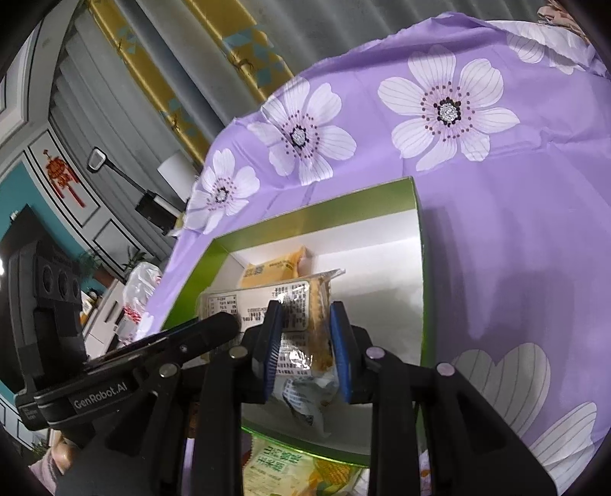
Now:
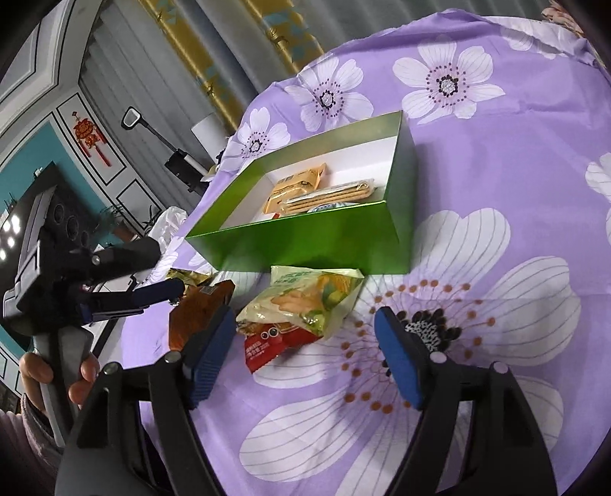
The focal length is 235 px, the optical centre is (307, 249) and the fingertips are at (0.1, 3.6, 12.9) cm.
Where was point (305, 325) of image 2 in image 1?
out of view
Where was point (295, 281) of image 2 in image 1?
[281, 470]
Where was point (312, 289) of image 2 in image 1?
[304, 491]
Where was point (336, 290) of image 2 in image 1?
[332, 484]
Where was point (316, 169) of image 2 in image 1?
[292, 259]
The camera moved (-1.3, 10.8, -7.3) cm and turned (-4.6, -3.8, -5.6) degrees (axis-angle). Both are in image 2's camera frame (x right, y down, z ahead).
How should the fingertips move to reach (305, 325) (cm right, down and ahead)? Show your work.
Same point in image 1: out of view, so can't triangulate
Estimated depth ≈ 14.2 cm
Right of the camera ≈ -0.1 cm
Down from the camera ≈ 4.8 cm
Offset = (right, down, depth) − fingertips = (-0.1, 4.8, 14.2) − (0.1, 3.6, 12.9) = (-0.2, 1.2, 1.3) cm
Between the fingers? maybe
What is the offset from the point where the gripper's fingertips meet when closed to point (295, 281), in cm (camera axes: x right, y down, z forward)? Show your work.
Same point in image 1: (281, 470)
Lens distortion: too large to triangulate
Estimated depth ≈ 18.4 cm
Right of the camera = (x − centre x) × depth ÷ focal length = (295 − 307) × 18.4 ÷ 235 = -0.9 cm
Down from the camera = (y − centre y) × depth ÷ focal length = (281 − 249) × 18.4 ÷ 235 = 2.5 cm
Offset = (right, down, depth) − fingertips = (-0.9, 2.5, 18.4) − (0.1, 3.6, 12.9) = (-1.0, -1.1, 5.5) cm
Between the fingers? no
